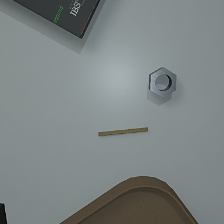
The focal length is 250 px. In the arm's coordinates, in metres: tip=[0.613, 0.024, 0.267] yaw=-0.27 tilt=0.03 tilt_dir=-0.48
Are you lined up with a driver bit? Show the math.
Driver bit: pixel (122, 131)
Where the gripper would land: (120, 116)
Gap right in the picture ≈ 0.002 m
Gap up in the picture ≈ -0.016 m
Picture right, in the arm's axes = (cos(yaw), sin(yaw)) = (cos(-0.27), sin(-0.27)) = (0.964, -0.267)
Picture up, in the arm's axes = (-sin(yaw), cos(yaw)) = (0.267, 0.964)
Move = gap right · picture right + gap up · picture up = 0.002 · (0.964, -0.267) + (-0.016) · (0.267, 0.964) = (-0.002, -0.016) m
New position = tip + move = (0.613, 0.024) + (-0.002, -0.016) = (0.611, 0.008) m
Distance to move = √((-0.002)² + (-0.016)²) = 0.016 m
Lined up (within 0.02 m)? 0.016 < 0.02, so yes
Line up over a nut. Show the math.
Nut: pixel (170, 84)
Where the gripper would land: (120, 116)
Gap right in the picture ≈ 0.051 m
Gap up in the picture ≈ 0.034 m
Picture right, in the arm's axes = (cos(yaw), sin(yaw)) = (cos(-0.27), sin(-0.27)) = (0.964, -0.267)
Picture up, in the arm's axes = (-sin(yaw), cos(yaw)) = (0.267, 0.964)
Move = gap right · picture right + gap up · picture up = 0.051 · (0.964, -0.267) + 0.034 · (0.267, 0.964) = (0.058, 0.019) m
New position = tip + move = (0.613, 0.024) + (0.058, 0.019) = (0.671, 0.043) m
Distance to move = √(0.058² + 0.019²) = 0.061 m
Lined up before moving (within 0.02 m)? 0.061 ≥ 0.02, so no
